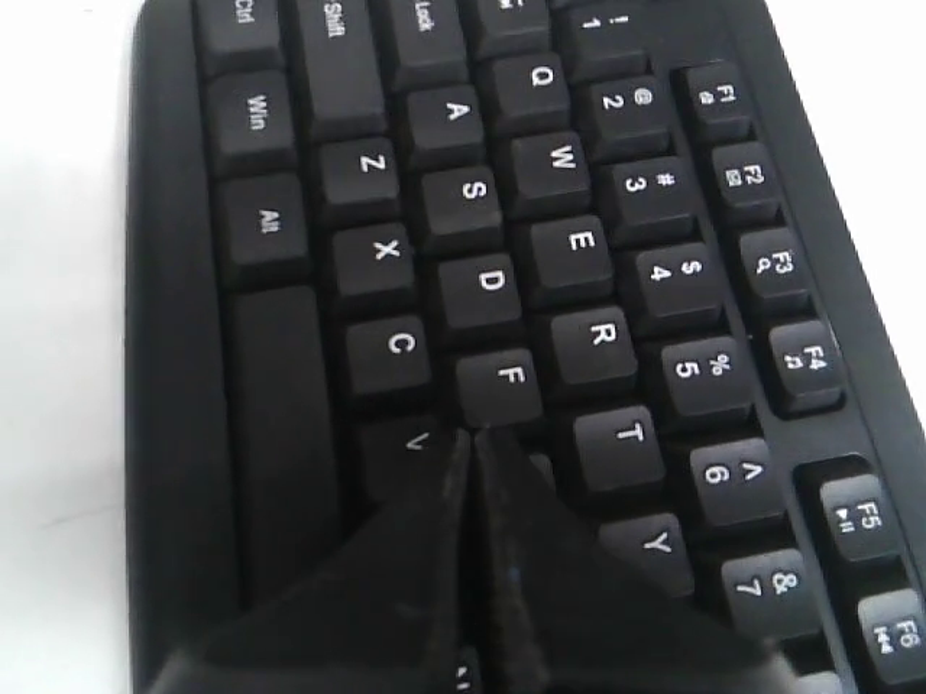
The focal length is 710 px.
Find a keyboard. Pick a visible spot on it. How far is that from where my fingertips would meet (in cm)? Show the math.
Where the fingertips would meet: pixel (471, 519), depth ≈ 12.0 cm
Keyboard: pixel (547, 220), depth ≈ 14.3 cm
Forward = object depth - fingertip depth = 14.3 - 12.0 = 2.3 cm
Right of the fingertips ≈ 1.6 cm
Down from the fingertips ≈ -5.4 cm
Total distance = sqrt(forward^2 + right^2 + down^2) = sqrt(2.3^2 + 1.6^2 + (-5.4)^2) = 6.1 cm
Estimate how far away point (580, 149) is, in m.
0.146
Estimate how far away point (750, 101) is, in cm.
15.3
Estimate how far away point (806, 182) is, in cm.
14.8
